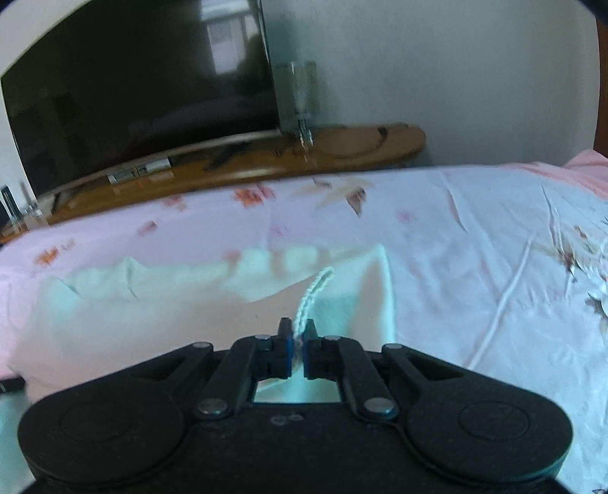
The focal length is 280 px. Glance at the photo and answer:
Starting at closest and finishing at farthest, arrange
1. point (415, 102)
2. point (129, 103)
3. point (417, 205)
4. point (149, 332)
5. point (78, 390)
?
point (78, 390) < point (149, 332) < point (417, 205) < point (129, 103) < point (415, 102)

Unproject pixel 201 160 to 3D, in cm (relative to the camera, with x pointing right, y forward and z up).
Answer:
(-31.3, 84.9, 31.9)

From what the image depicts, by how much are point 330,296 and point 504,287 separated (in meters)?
0.168

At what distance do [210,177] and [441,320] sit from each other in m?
0.700

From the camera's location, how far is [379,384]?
6.6cm

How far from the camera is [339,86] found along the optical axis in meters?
0.893

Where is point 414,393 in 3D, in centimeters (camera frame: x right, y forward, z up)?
(3.0, 6.3, -3.5)

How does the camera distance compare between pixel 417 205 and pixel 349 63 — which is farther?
pixel 349 63

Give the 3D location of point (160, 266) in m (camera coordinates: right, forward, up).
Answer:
(-0.157, 0.297, -0.009)

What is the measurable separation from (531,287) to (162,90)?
97.7 cm

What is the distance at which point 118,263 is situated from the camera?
0.315 m

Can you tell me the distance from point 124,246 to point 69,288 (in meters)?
0.104

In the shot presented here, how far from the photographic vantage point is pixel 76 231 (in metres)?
0.418

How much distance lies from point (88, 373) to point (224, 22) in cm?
85.9

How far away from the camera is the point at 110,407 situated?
4.7 centimetres

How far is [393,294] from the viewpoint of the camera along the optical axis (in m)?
0.227

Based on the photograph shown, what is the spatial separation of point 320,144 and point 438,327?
75.8cm

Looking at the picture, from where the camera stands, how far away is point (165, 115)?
74.5 centimetres

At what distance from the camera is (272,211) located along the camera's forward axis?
365 mm

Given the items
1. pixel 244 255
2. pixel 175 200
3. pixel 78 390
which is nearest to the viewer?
pixel 78 390

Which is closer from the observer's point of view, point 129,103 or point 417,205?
point 417,205

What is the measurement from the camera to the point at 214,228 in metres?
0.351

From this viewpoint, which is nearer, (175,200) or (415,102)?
(175,200)
